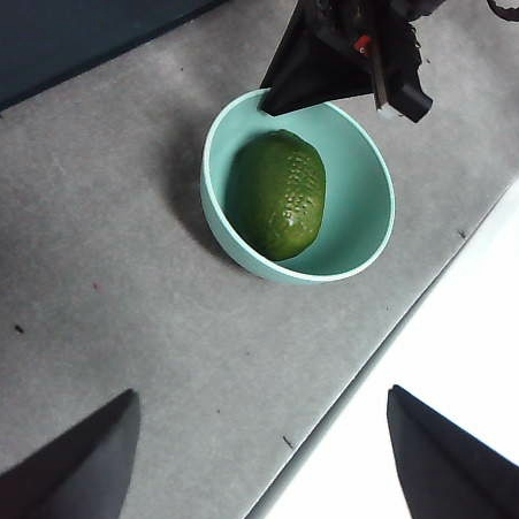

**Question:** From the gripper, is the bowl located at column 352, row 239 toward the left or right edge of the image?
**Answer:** Right

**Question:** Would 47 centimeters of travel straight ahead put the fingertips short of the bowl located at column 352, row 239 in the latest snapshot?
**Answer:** No

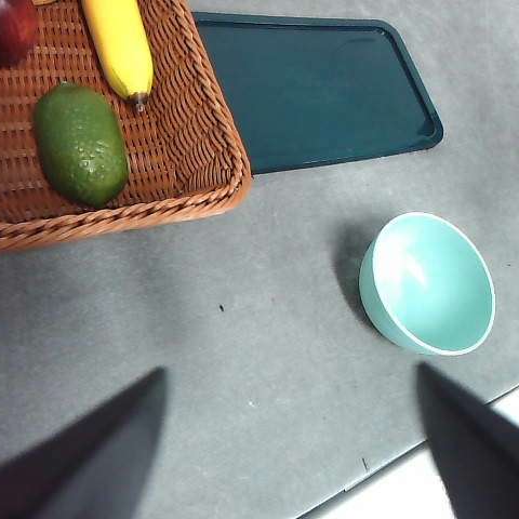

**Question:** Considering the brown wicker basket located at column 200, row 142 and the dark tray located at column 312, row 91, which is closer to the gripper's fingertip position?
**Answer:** The brown wicker basket

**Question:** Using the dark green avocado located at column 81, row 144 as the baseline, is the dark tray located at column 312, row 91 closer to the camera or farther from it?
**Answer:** Farther

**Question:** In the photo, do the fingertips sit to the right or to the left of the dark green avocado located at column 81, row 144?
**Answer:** Right

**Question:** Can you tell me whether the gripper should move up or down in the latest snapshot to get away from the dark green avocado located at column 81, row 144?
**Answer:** Down

